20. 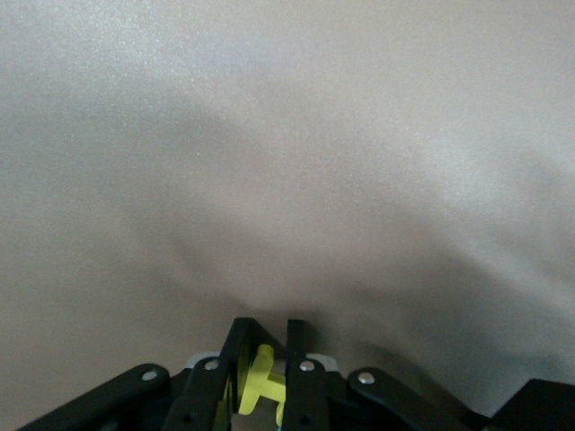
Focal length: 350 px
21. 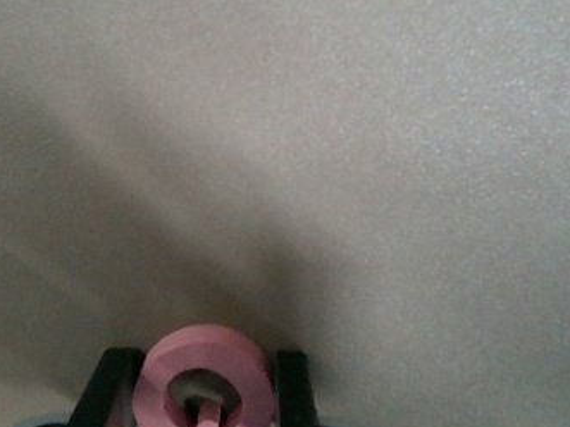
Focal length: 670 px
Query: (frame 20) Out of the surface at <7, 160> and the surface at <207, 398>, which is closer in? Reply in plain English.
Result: The surface at <207, 398> is closer to the camera.
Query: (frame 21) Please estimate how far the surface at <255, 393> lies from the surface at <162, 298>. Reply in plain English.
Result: I'd say 1.2 inches.
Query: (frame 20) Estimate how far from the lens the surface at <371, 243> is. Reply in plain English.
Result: Depth: 6.0 inches.
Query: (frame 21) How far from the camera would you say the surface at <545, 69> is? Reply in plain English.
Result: Estimated at 5.4 inches.
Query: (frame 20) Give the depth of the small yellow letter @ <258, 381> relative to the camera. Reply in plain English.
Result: Looks like 5.6 inches.
